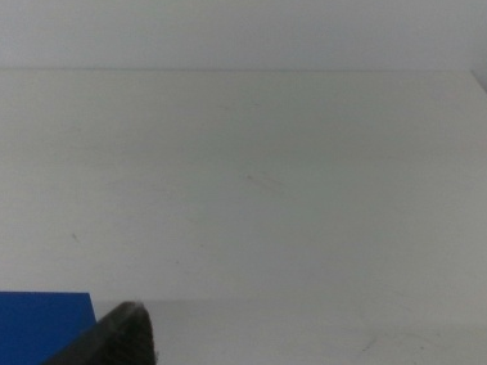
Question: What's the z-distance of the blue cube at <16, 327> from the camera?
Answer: 25 cm

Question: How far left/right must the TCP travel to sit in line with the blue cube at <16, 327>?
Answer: left: 13 cm

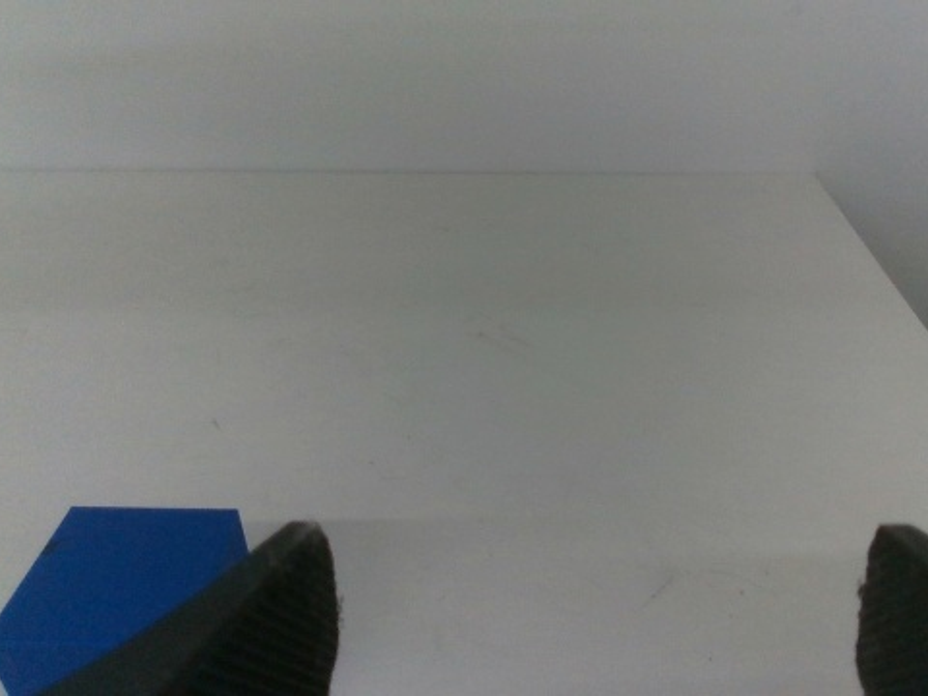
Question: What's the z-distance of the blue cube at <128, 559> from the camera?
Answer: 25 cm

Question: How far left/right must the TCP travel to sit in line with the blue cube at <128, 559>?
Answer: left: 13 cm

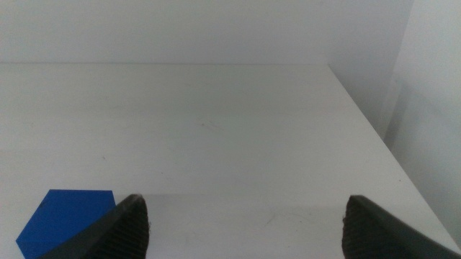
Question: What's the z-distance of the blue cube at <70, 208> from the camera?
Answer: 25 cm

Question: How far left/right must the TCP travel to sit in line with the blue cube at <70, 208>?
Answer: left: 13 cm

